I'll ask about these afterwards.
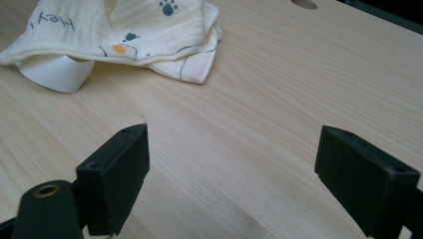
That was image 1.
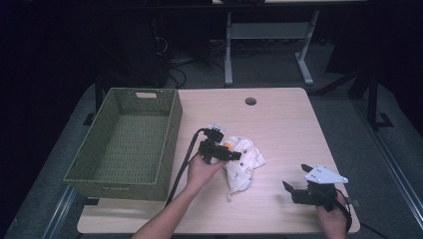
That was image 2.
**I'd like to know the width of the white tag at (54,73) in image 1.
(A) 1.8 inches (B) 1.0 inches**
(B)

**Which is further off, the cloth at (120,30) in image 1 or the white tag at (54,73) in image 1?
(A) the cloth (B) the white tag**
(A)

